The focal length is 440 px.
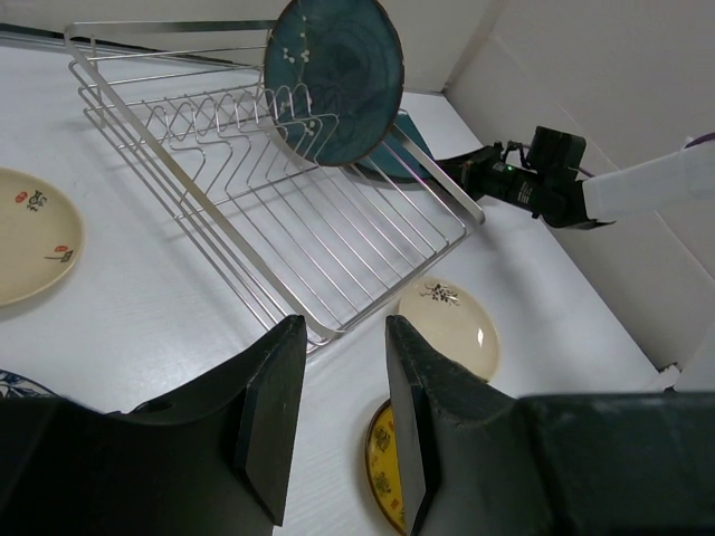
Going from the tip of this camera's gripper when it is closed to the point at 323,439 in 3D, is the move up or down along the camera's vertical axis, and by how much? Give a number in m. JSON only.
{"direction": "down", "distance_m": 0.139}

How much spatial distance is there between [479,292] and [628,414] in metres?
0.624

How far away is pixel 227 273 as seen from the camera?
1.523 feet

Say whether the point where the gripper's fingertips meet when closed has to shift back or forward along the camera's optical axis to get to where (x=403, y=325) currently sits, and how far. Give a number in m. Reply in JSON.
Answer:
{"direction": "back", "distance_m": 0.020}

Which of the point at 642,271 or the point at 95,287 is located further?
the point at 642,271

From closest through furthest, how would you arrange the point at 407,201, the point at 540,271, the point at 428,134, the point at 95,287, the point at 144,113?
the point at 95,287 < the point at 144,113 < the point at 407,201 < the point at 540,271 < the point at 428,134

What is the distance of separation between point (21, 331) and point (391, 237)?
1.403 ft

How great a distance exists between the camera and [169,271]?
43.5 centimetres

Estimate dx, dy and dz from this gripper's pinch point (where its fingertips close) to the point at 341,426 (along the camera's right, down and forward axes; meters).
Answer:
(-0.013, 0.132, 0.276)

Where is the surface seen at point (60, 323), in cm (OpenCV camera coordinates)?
(-25.1, 4.1, 36.2)

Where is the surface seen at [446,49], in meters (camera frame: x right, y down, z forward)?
(0.181, -0.475, 0.918)

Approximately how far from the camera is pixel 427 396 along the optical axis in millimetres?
77

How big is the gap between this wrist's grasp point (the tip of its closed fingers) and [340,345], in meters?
0.336

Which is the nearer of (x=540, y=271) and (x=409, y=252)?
(x=409, y=252)

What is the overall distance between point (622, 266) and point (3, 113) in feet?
3.031

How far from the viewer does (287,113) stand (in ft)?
1.868

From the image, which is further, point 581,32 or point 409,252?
point 581,32

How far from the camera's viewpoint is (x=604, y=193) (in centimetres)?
54.5

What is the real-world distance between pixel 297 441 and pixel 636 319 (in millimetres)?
683

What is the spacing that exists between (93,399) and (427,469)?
14.28 inches

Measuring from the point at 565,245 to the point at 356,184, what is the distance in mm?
470

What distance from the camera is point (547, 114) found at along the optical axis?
84.1 cm

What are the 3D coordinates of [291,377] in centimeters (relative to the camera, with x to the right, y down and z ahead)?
(-1.9, 2.9, 12.2)

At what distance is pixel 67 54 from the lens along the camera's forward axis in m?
0.542

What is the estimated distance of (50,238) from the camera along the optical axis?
39.5cm

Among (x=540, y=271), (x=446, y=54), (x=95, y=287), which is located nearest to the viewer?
(x=95, y=287)

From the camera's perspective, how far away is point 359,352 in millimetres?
485
